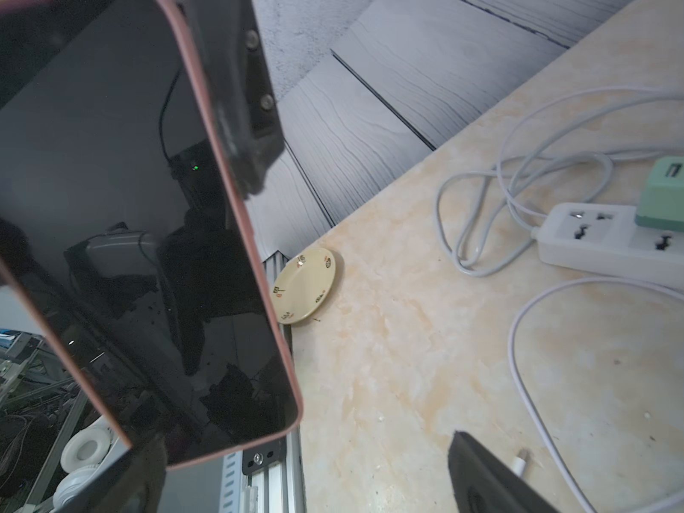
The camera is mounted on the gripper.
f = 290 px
### Figure out the distance from the fingertips to the phone at <92, 131>. Give it in m.
0.108 m

### Which way should the end effector shift to line up with the white power strip, left or right?
right

### Range to the white power strip? Give it in m.
0.248 m

